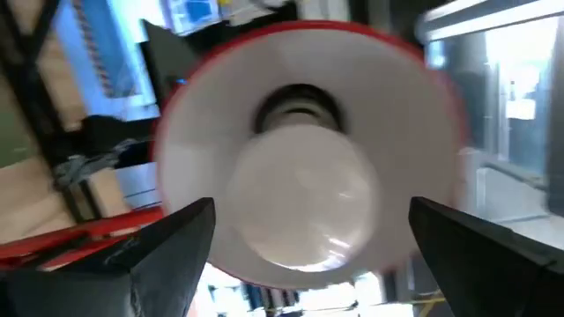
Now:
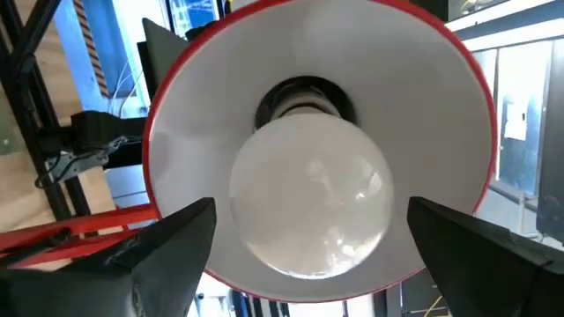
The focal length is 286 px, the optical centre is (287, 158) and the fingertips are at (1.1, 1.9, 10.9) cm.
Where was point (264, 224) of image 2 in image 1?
[260, 221]
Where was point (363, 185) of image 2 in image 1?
[349, 187]
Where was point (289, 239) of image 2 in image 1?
[282, 233]
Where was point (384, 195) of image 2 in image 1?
[370, 196]
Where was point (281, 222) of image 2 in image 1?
[274, 218]
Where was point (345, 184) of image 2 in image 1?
[333, 187]
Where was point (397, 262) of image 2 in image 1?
[392, 250]
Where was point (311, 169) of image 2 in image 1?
[300, 175]
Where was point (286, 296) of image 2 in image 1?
[288, 285]
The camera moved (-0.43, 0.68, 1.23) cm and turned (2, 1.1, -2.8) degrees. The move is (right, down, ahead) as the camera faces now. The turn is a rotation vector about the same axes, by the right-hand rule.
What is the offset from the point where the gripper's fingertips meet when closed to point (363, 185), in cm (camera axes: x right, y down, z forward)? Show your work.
Match in image 1: (349, 187)
Lens distortion: small
Corrected for the turn = (349, 187) rotated by (-2, -1.1, 2.8) degrees = (342, 200)
Disparity in x = 342 - 363 = -21 px
Pixels from centre = 342 - 287 = 55 px
Depth = (focal length · move right - pixels from centre · move ahead) / disparity = (286 · (-0.43) - 55 · 1.23) / (-21) = (-122.98 - 67.65) / (-21) = -190.63 / (-21) = 9.1 cm
Right of the camera = (x - centre x) · depth / focal length = (363 - 287) · 9.1 / 286 = 2.4 cm
Down from the camera = (y - centre y) · depth / focal length = (185 - 158) · 9.1 / 286 = 0.9 cm
From the fingertips = (right, down, depth) - fingertips = (2.4, 0.9, 9.1) - (1.1, 1.9, 10.9) = (1.3, -1.0, -1.8) cm
Between the fingers? maybe
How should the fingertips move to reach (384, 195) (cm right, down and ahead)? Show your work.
Match in image 1: (370, 196)
Lens distortion: small
Corrected for the turn = (370, 196) rotated by (-2, -1.1, 2.8) degrees = (362, 210)
Disparity in x = 362 - 384 = -22 px
Pixels from centre = 362 - 287 = 75 px
Depth = (focal length · move right - pixels from centre · move ahead) / disparity = (286 · (-0.43) - 75 · 1.23) / (-22) = (-122.98 - 92.25) / (-22) = -215.23 / (-22) = 9.8 cm
Right of the camera = (x - centre x) · depth / focal length = (384 - 287) · 9.8 / 286 = 3.3 cm
Down from the camera = (y - centre y) · depth / focal length = (195 - 158) · 9.8 / 286 = 1.3 cm
From the fingertips = (right, down, depth) - fingertips = (3.3, 1.3, 9.8) - (1.1, 1.9, 10.9) = (2.2, -0.6, -1.1) cm
Between the fingers? maybe
